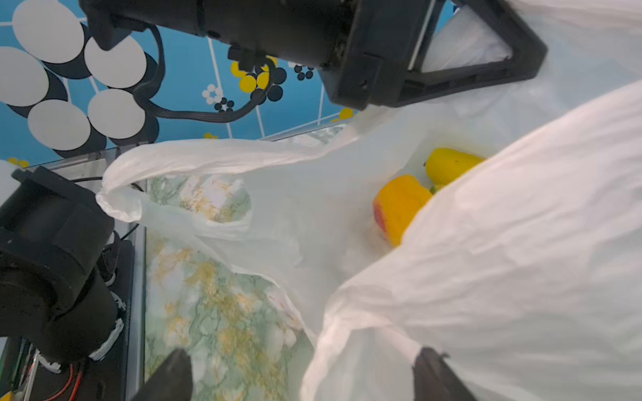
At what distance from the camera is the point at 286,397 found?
0.29 metres

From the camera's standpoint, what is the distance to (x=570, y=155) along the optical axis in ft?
0.32

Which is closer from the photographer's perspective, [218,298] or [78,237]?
[78,237]

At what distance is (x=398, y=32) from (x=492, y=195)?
6.4 centimetres

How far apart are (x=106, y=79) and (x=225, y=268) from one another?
32.3 cm

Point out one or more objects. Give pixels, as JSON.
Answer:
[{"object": "yellow fruit", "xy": [450, 163]}, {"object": "orange fruit", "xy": [401, 205]}]

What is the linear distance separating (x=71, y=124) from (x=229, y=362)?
0.42m

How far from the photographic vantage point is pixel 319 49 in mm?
144

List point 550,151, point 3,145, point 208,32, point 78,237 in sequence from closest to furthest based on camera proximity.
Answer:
point 550,151 < point 208,32 < point 78,237 < point 3,145

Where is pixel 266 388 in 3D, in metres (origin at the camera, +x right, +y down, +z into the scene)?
(-0.044, 0.139, 0.299)

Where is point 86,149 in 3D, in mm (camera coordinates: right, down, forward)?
(-365, -75, 529)

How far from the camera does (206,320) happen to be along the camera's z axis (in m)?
0.34

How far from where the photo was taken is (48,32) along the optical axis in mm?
420

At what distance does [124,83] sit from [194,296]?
0.33 m

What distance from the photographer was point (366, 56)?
0.13m

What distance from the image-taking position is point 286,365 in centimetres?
31.1

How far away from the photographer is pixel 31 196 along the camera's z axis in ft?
0.78

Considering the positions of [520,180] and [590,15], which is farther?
[590,15]
